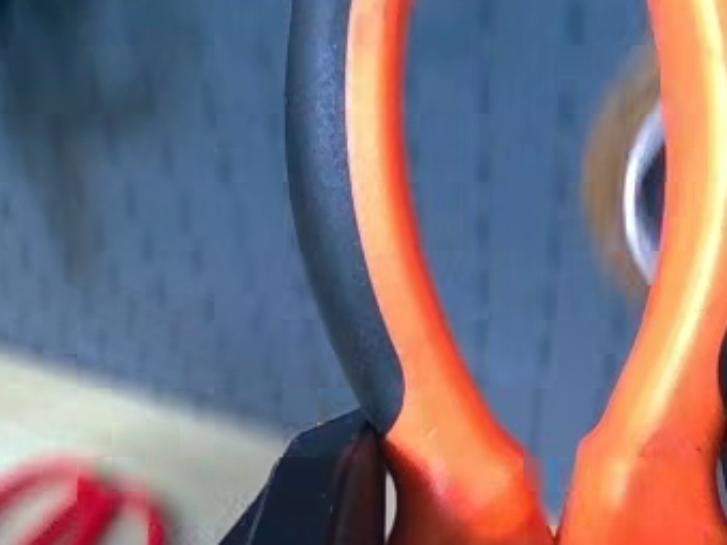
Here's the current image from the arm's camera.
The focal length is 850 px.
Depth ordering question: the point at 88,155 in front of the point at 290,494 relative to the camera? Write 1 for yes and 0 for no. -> 0
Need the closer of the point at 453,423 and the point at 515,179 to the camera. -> The point at 453,423.
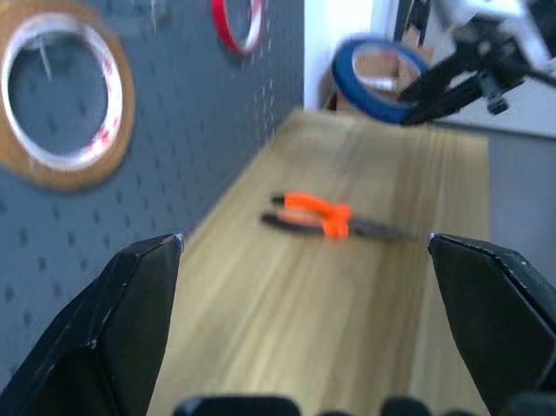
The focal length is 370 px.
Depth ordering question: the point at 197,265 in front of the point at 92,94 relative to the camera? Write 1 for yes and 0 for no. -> 0
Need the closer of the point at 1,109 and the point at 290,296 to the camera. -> The point at 1,109.
